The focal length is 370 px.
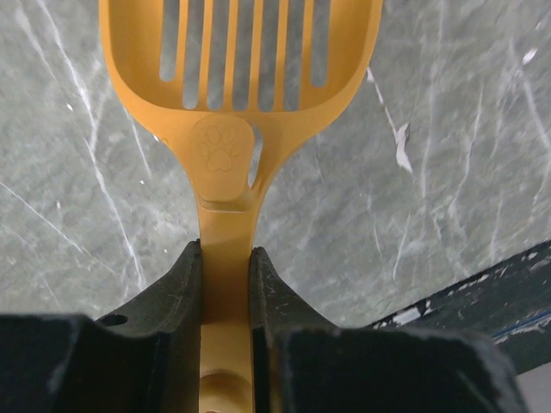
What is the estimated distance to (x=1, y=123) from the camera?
19.9 centimetres

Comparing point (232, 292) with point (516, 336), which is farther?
point (516, 336)

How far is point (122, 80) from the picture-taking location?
0.125 m

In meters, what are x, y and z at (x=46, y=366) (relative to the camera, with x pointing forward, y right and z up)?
(0.032, -0.021, -0.015)

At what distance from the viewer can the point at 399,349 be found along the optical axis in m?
0.034

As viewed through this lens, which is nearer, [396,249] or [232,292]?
[232,292]

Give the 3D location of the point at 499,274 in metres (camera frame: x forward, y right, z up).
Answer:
(0.289, 0.167, -0.051)

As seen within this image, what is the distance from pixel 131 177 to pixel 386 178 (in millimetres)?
161

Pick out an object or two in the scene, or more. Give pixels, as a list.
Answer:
- orange slotted scoop [238, 78]

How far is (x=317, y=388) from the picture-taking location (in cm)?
3.2

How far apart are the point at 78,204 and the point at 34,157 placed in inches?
1.45

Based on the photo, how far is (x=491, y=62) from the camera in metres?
0.222

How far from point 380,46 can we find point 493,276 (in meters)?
0.193

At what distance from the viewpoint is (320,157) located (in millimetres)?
233

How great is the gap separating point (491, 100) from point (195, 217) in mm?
195

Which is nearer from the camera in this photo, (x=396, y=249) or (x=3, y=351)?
(x=3, y=351)

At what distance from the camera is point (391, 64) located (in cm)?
21.5

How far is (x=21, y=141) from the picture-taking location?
205 millimetres
